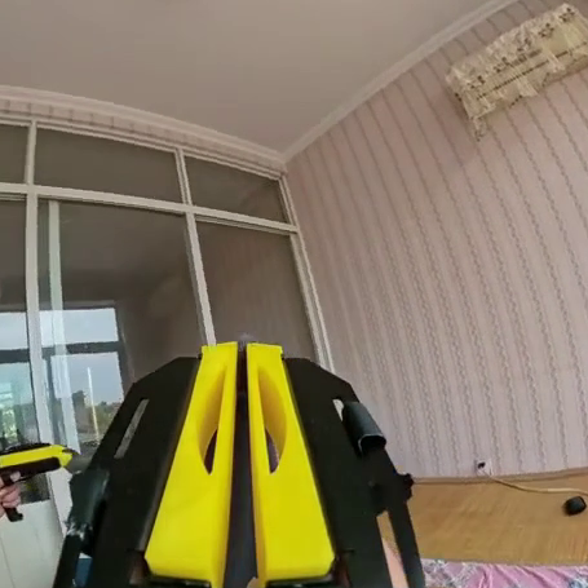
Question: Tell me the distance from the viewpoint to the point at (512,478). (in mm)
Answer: 1590 mm.

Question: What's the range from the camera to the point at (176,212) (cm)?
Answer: 233.8 cm.

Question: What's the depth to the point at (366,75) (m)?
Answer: 2.308 m.

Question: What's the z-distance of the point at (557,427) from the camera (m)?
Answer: 1.540 m.

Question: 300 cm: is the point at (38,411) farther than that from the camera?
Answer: No.

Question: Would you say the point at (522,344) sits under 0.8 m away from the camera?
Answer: No.

